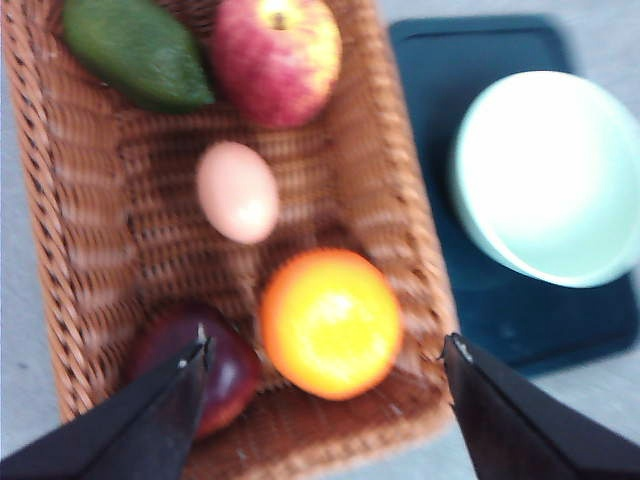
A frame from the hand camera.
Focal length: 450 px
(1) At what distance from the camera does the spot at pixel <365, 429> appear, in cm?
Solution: 24 cm
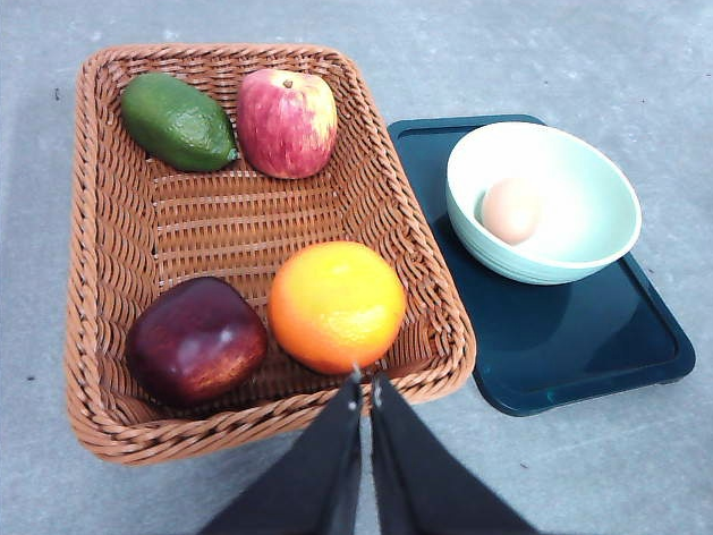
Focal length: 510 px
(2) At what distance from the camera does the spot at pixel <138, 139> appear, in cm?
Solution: 36 cm
